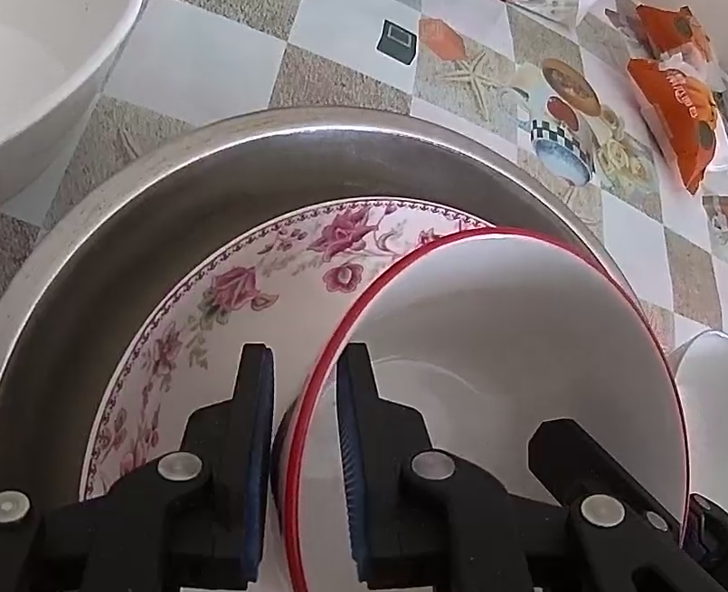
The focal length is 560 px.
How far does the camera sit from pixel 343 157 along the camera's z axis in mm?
160

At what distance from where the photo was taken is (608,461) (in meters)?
0.127

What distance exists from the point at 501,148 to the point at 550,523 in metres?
0.231

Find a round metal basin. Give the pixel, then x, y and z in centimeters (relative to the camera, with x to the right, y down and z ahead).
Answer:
[88, 258], at (-6.4, -0.7, 11.7)

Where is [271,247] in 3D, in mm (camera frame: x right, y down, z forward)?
(-24, -12, 142)

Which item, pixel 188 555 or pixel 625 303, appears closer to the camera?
pixel 188 555

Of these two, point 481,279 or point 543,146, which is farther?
point 543,146

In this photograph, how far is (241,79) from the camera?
21.7 cm

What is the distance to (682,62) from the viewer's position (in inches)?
14.43

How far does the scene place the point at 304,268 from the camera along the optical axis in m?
0.155

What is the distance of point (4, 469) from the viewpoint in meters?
0.097

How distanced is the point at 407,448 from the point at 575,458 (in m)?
0.069

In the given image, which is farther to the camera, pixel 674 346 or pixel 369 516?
pixel 674 346

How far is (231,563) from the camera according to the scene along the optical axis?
0.069 m

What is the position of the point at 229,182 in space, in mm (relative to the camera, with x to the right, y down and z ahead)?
(-36, -30, 142)

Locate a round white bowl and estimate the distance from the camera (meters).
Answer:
(721, 394), 0.252 meters

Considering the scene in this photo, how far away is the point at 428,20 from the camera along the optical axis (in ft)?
0.918

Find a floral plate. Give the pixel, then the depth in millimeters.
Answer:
(214, 312), 137 millimeters

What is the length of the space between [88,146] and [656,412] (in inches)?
8.02

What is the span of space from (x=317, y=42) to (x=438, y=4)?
96 mm
